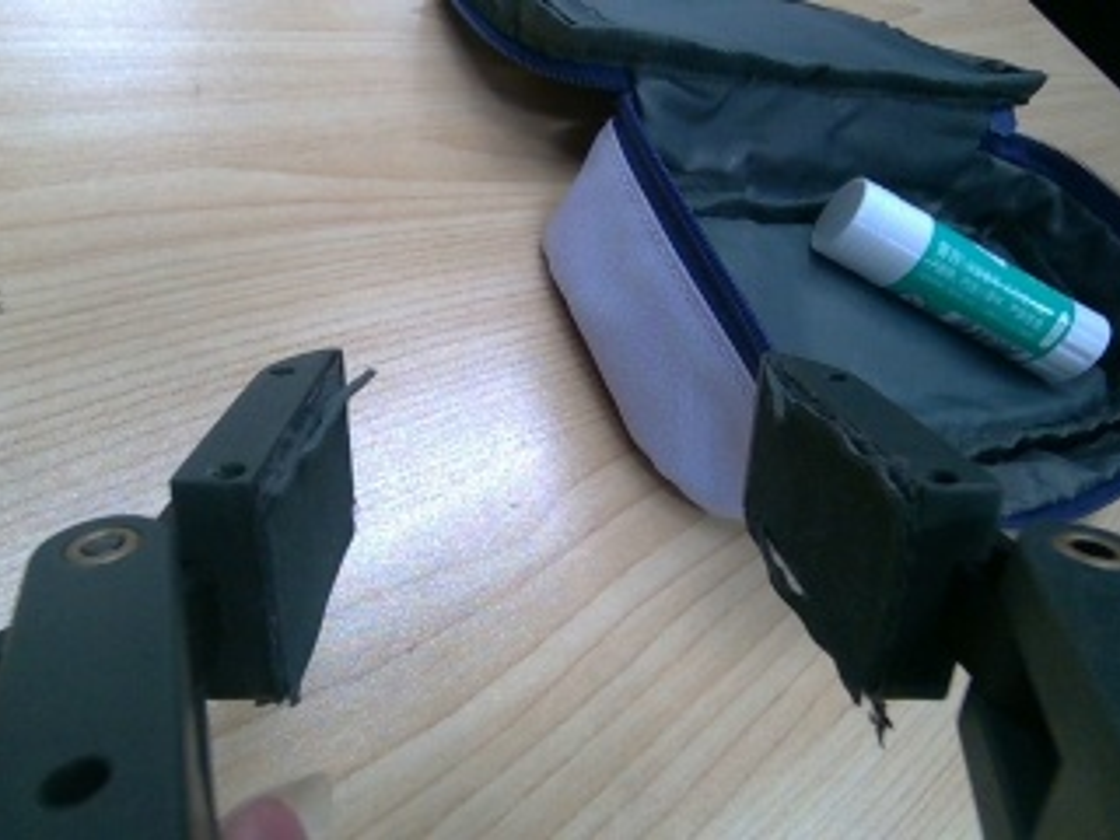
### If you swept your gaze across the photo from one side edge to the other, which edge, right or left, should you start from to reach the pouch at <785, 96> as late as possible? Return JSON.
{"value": "left"}

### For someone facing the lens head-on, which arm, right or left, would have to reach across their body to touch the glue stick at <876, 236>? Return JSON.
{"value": "right"}

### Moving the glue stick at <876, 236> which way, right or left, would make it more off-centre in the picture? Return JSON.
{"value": "right"}

